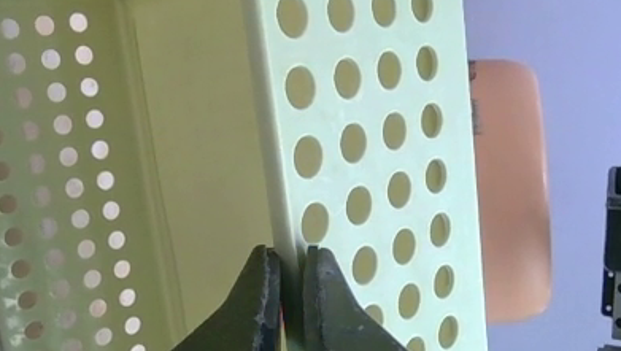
The point at 477,153 is less than 20 cm from camera, true?
A) Yes
B) No
Answer: B) No
How far back from the lens is the point at 585,261?
A) 143.4 cm
B) 87.4 cm
C) 53.2 cm
Answer: B) 87.4 cm
The point at 385,72 vs the point at 335,308: is the first one nearer the camera?
A) Yes
B) No
Answer: B) No
Please report the distance between the lens and the point at 412,283.
A) 17.8 cm
B) 45.8 cm
C) 11.1 cm
D) 28.5 cm
Answer: A) 17.8 cm
